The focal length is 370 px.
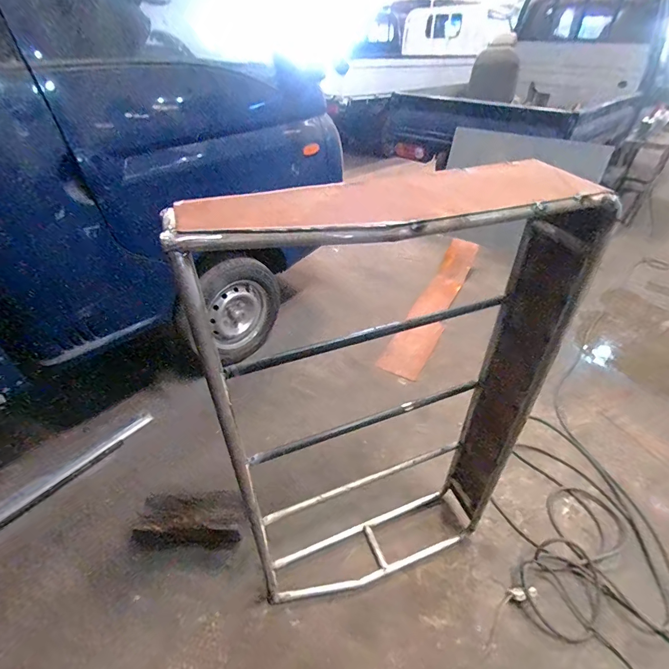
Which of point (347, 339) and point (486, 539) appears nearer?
point (347, 339)

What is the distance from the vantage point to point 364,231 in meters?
0.512

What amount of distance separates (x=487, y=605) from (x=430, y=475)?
0.448 m

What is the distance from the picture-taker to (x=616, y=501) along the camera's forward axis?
1.514m

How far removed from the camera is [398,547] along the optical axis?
1.418 metres

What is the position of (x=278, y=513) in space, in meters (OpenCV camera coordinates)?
(-0.174, 0.560, 1.165)

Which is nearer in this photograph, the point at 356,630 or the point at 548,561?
the point at 356,630

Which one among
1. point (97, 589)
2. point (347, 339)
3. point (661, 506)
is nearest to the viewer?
point (347, 339)

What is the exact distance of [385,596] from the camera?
129.4cm

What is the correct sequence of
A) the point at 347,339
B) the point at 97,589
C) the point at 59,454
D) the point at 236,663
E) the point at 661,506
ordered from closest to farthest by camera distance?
the point at 347,339
the point at 236,663
the point at 97,589
the point at 661,506
the point at 59,454

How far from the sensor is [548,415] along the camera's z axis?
5.940ft

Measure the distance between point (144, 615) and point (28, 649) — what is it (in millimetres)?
353

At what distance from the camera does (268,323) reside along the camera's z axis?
2229 mm

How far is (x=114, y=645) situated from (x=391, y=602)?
0.934 metres

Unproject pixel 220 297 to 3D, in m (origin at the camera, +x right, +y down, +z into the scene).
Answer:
(-0.598, -0.194, 1.961)

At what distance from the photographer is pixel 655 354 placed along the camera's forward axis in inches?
86.16

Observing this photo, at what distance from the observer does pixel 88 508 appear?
1.701 meters

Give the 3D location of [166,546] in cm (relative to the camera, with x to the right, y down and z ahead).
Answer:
(-64.8, 82.0, 143.9)

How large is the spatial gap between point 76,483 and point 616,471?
246.1cm

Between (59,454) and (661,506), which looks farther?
(59,454)

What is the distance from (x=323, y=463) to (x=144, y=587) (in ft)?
2.727

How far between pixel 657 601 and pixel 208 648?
1521 mm

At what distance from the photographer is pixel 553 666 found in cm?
116.2
